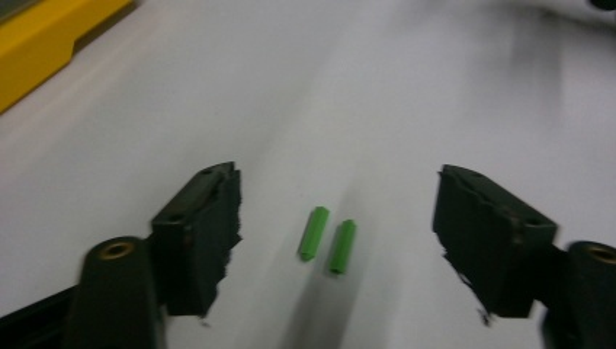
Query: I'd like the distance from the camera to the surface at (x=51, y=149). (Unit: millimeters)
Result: 147 millimeters
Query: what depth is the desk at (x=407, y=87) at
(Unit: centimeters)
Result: 20.7 centimeters
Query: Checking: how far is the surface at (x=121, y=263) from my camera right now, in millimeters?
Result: 62 millimeters
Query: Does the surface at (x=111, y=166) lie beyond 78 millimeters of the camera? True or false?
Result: true
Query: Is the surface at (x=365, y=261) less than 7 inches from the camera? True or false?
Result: true
